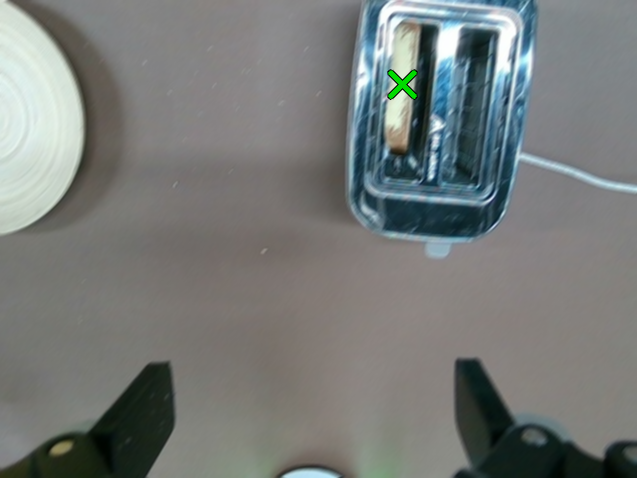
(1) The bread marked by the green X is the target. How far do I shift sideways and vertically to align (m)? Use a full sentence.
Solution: Getting the TCP in line with the bread marked by the green X takes 0.063 m to the right and 0.126 m up.
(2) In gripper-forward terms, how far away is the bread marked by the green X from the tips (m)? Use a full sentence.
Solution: The forward offset of the bread marked by the green X from the gripper's fingertips along the tool axis is 0.271 m.
